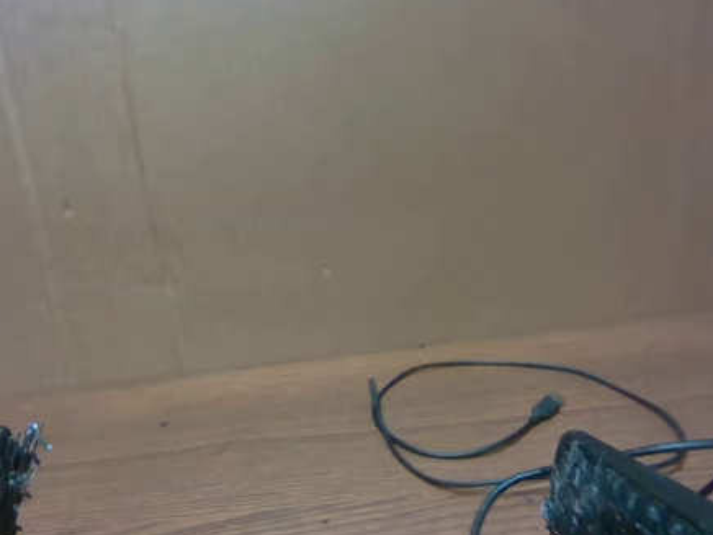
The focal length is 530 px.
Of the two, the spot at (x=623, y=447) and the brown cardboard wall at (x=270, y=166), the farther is the brown cardboard wall at (x=270, y=166).
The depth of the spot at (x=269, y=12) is 544 millimeters.
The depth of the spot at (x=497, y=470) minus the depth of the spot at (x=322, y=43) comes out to -128 millimeters.
